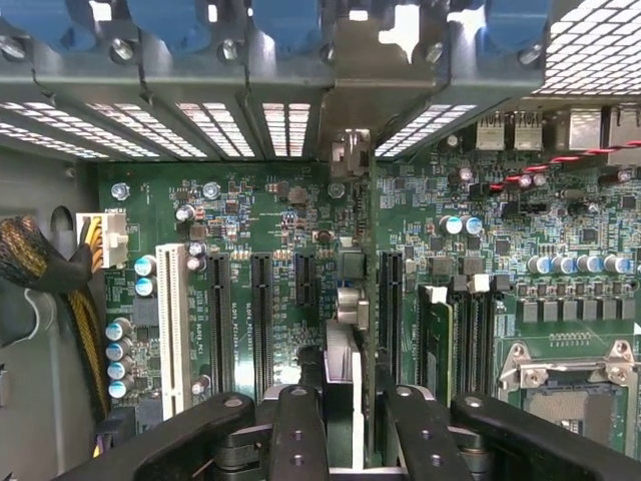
(1) Measure how much further back point <67, 287> is relative to point <401, 58>.
Solution: 2 inches
(2) Measure how much further back the motherboard at pixel <241, 210> is relative to point <149, 46>.
Solution: 4 inches
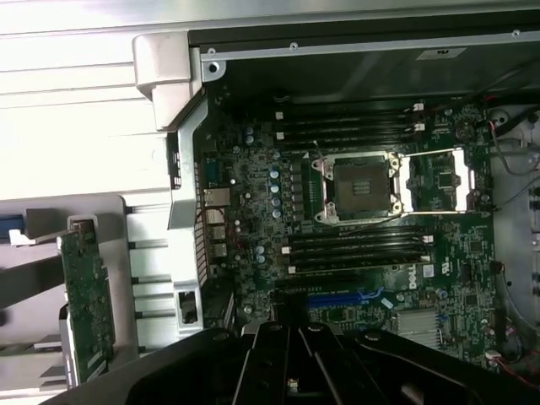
(3) Measure how much further back the motherboard at pixel <253, 170> is relative to point <398, 47>.
Solution: 6 inches
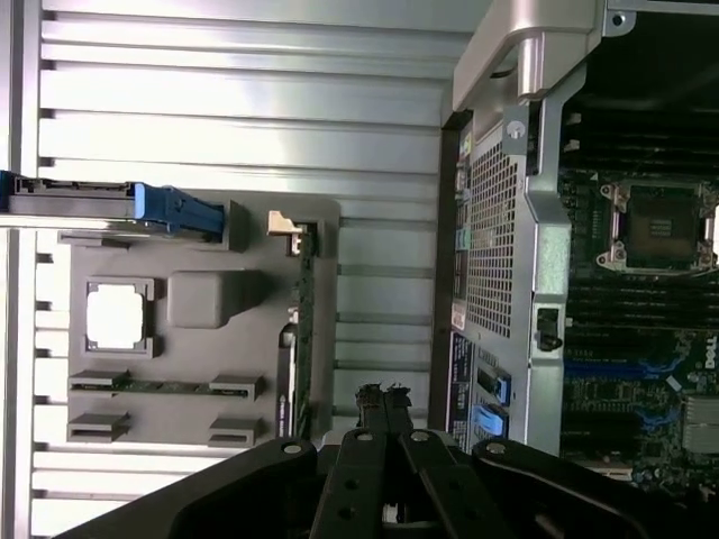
(4) Measure how much further back point <697, 475> is relative to the thin dark strip at pixel <301, 326>.
Solution: 3 inches
